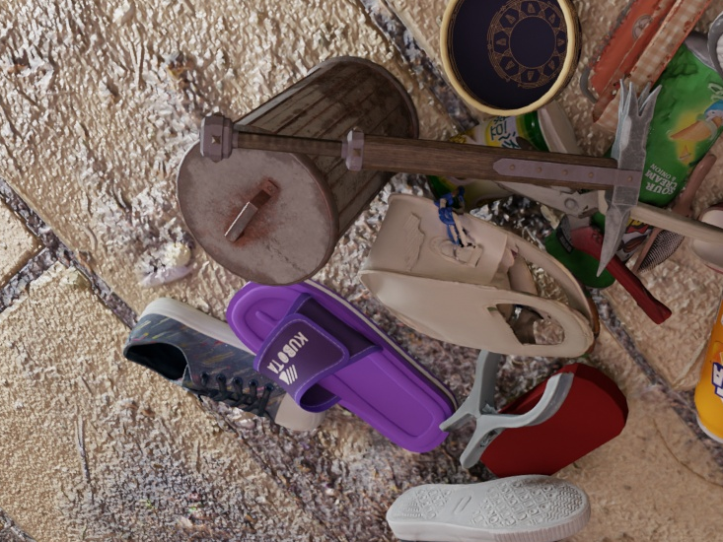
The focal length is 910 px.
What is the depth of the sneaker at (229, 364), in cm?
99.1
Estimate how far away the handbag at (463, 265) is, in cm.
77.7
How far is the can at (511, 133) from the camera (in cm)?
77.0
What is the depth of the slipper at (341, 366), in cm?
92.9
